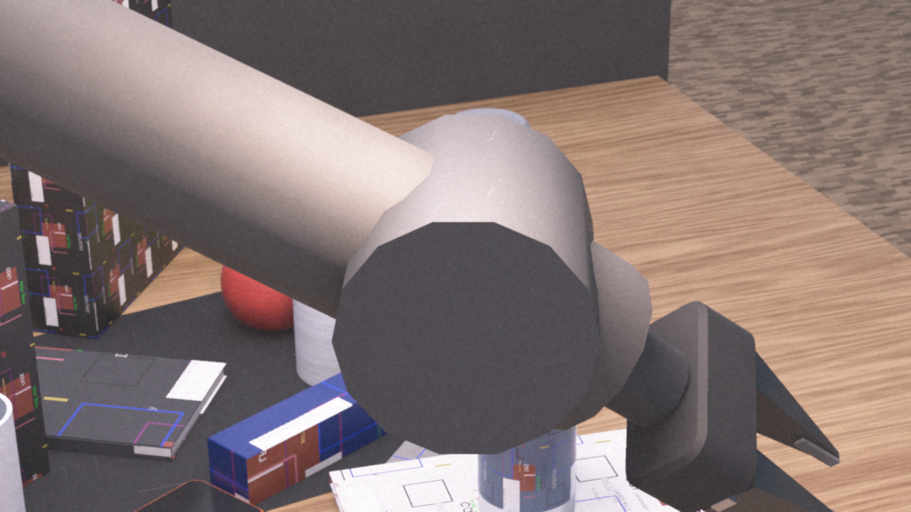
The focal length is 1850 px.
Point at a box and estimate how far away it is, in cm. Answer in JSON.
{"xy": [290, 441], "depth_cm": 124.2}
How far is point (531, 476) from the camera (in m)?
1.145
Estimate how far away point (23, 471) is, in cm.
125.3
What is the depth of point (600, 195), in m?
1.700
